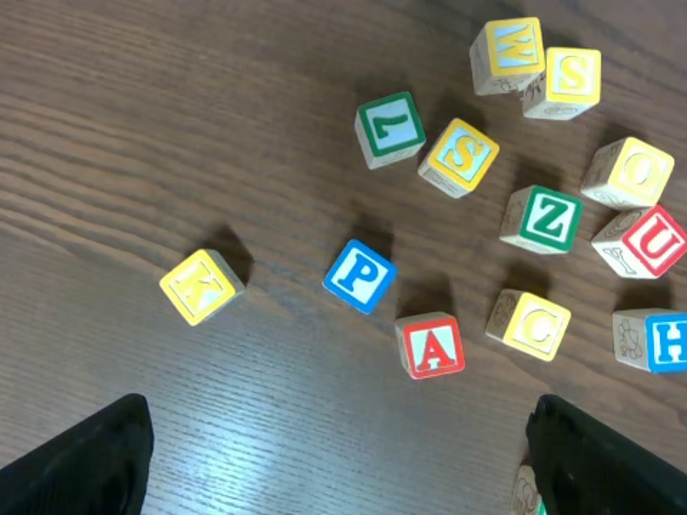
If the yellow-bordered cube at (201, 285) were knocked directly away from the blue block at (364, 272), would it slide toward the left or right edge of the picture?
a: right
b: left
b
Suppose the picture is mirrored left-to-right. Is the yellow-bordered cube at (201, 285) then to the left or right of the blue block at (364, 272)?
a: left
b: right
b
